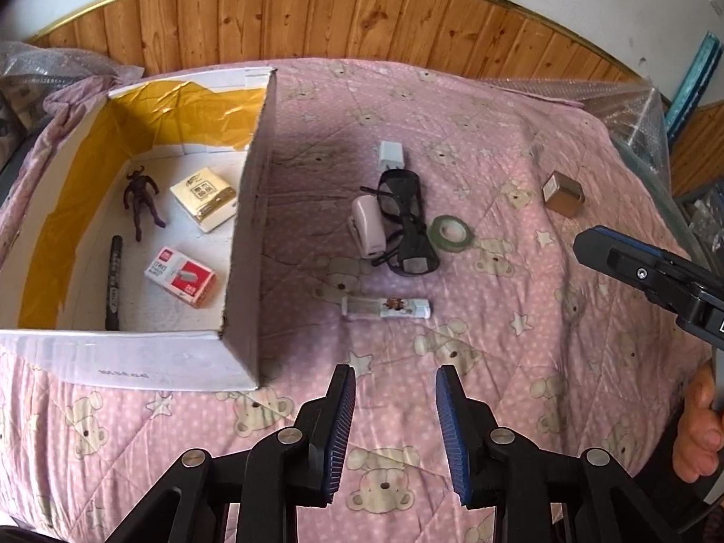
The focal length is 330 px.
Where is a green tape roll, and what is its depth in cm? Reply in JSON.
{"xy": [450, 232], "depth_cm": 36.0}
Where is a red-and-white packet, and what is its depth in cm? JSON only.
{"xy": [182, 277], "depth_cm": 24.9}
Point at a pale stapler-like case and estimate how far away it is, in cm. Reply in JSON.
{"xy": [368, 226], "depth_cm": 30.5}
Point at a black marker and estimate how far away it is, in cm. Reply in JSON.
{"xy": [113, 284], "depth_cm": 23.0}
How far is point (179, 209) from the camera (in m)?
0.300
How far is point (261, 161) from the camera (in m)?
0.244
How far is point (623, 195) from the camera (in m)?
0.552
